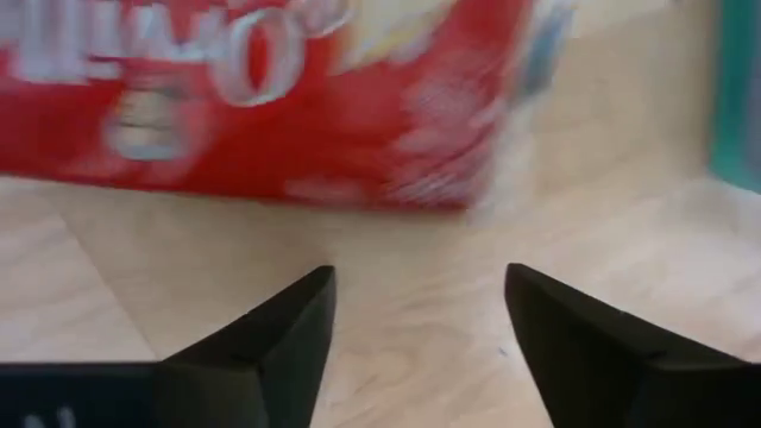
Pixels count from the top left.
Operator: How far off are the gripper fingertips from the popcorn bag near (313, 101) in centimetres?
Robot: 5.8
